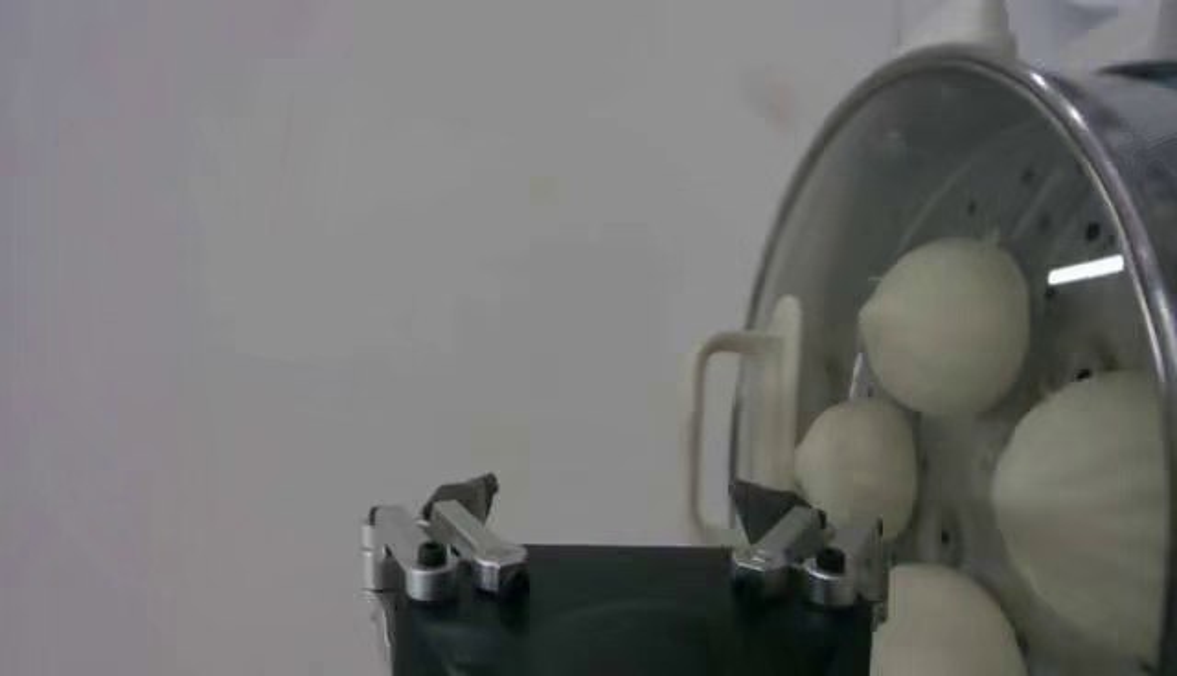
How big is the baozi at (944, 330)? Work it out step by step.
Physical size ≈ 7.5 cm
Endpoints: (944, 239), (944, 417)
Apparent size = 417 - 239 = 178 px
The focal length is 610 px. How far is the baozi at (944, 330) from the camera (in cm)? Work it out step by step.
Distance = focal length × physical size / apparent size = 610 × 7.5 / 178 = 25.7 cm
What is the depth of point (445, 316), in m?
0.582
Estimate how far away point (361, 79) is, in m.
0.614
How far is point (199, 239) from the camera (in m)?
0.579
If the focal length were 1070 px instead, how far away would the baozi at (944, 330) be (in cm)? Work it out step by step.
Distance = focal length × physical size / apparent size = 1070 × 7.5 / 178 = 45.1 cm
